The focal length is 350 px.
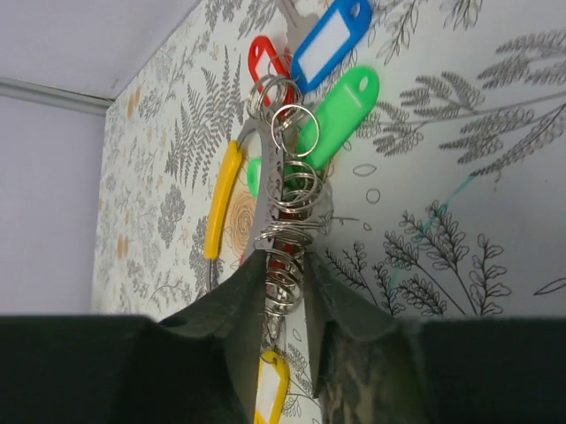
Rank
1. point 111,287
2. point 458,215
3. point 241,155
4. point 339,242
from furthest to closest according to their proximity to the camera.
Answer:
point 111,287
point 241,155
point 339,242
point 458,215

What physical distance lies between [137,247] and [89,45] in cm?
28.3

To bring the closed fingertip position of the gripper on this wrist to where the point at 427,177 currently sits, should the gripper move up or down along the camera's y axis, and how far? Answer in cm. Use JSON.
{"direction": "up", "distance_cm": 3.1}

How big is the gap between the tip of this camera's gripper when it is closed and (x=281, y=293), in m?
0.02

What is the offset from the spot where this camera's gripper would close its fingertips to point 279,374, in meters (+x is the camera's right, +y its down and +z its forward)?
(-0.002, 0.057, 0.013)

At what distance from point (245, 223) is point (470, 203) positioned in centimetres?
13.0

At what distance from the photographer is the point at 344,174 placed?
0.14m

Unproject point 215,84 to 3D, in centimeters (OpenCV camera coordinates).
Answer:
(-5.2, -9.7, 25.3)

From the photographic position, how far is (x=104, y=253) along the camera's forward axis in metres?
0.59

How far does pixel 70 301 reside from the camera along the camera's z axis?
27.80 inches

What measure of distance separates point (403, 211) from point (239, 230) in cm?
11.5

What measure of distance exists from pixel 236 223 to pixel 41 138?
65.0cm

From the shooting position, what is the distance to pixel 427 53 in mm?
114

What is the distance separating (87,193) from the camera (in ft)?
2.33

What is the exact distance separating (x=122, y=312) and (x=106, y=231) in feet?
0.62

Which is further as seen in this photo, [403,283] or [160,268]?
[160,268]

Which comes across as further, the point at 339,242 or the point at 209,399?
the point at 339,242

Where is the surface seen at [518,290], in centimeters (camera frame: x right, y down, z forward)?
(6.0, 1.9, 8.8)

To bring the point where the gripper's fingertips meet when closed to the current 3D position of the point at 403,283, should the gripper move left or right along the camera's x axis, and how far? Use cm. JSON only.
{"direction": "right", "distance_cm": 4.0}

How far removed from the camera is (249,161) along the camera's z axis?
20.5 centimetres

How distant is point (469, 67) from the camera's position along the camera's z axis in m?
0.10

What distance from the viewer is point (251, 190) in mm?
187

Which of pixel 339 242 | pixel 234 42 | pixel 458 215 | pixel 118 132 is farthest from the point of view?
pixel 118 132

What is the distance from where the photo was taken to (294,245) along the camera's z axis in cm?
15.0

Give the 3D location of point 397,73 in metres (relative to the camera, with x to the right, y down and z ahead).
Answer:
(0.040, -0.051, 0.123)

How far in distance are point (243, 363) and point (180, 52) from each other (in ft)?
1.03

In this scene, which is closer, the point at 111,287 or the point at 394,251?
the point at 394,251
